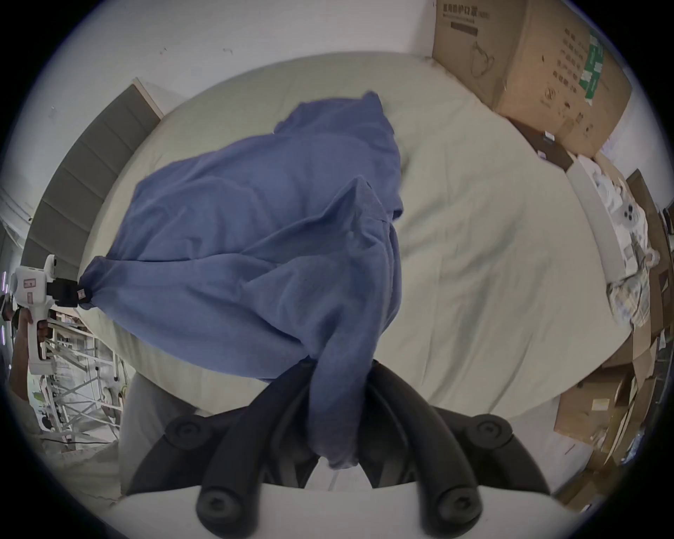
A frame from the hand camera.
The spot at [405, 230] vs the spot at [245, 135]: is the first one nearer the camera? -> Yes.
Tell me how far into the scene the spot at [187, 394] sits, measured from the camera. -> 0.170 meters.
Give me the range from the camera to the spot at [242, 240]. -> 0.236 meters.
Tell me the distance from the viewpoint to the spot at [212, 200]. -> 0.266 meters.
